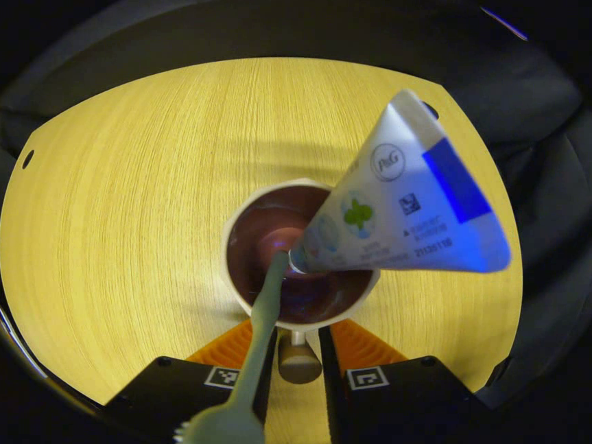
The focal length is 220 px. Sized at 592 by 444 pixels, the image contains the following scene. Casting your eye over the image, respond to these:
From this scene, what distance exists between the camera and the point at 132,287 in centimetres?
18.6

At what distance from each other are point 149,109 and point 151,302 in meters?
0.297

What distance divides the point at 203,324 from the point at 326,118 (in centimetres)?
30.8

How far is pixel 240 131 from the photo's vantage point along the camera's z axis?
0.241m

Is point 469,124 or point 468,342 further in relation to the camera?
point 469,124

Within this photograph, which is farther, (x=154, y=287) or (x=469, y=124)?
(x=469, y=124)

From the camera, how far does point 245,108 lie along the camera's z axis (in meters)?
0.242

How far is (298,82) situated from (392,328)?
0.363 metres

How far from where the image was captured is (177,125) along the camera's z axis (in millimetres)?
234

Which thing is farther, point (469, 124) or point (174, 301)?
point (469, 124)

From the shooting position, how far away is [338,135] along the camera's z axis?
252 mm

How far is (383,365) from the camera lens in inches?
2.56

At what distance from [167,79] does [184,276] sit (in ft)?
1.058

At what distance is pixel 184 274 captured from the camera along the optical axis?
19.6cm

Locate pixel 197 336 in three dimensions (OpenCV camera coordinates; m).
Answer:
(-0.104, 0.135, 0.183)

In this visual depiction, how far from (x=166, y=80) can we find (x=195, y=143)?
6.23 inches

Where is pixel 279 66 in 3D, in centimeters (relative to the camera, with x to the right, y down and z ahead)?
(-2.6, -25.1, 23.8)

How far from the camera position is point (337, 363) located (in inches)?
2.96

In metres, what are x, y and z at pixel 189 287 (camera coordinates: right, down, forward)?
(-0.108, 0.074, 0.194)

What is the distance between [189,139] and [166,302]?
0.717 ft

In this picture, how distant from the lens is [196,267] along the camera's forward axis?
0.200 m
